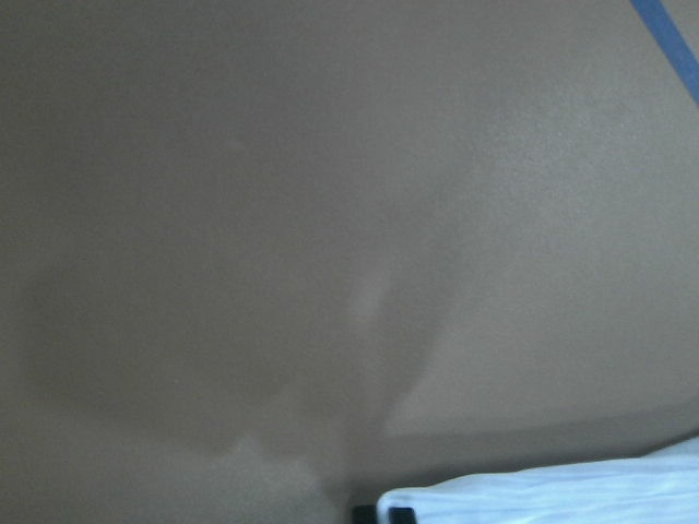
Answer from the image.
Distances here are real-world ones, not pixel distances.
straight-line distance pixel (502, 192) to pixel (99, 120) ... 12.2cm
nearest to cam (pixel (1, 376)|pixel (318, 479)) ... pixel (1, 376)
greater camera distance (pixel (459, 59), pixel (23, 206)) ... pixel (459, 59)
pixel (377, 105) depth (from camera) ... 15.2cm
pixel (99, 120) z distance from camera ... 13.4cm
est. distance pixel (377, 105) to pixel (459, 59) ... 3.1cm
